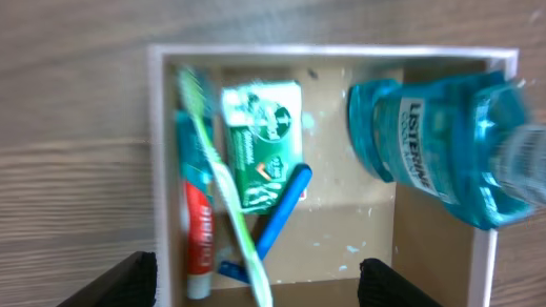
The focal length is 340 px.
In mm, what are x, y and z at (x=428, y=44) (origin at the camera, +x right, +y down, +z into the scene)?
(121, -85, 270)

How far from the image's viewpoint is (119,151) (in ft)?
0.789

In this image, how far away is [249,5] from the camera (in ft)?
0.784

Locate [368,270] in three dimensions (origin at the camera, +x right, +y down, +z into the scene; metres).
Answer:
(0.025, 0.031, 0.090)

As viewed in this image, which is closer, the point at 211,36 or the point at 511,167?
the point at 511,167

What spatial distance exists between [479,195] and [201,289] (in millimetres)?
194

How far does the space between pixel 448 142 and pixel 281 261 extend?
168 millimetres

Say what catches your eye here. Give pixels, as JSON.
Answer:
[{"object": "container", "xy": [339, 55]}]

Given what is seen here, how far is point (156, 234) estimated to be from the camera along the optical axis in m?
0.257

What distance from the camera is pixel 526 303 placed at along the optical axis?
34.0cm

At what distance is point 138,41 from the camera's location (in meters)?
0.229

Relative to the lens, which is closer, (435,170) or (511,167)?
(511,167)

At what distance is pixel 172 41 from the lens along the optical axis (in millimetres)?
233

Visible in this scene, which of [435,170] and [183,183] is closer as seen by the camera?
[435,170]

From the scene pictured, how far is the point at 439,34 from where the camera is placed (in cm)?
27.0

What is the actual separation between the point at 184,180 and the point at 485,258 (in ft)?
0.617

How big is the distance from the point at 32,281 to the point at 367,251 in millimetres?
265

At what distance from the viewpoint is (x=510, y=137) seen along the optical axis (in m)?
0.143
